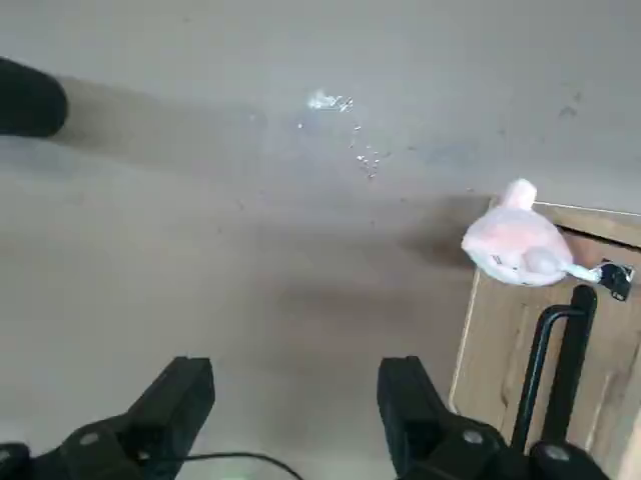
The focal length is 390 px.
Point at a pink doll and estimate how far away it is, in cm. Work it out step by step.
Location: (518, 245)
Edge pixels: (496, 279), (557, 230)
Size in pixels = sqrt((557 - 496)**2 + (279 - 230)**2) = 78 px
Actual size ~ 6.6 cm
Distance = focal length * actual size / size in pixels = 390 * 6.6 / 78 = 33.0 cm
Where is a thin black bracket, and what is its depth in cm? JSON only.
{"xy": [575, 357], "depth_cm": 33.0}
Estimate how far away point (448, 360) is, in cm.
61.1
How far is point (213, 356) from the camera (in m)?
0.627
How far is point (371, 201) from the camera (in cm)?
56.8
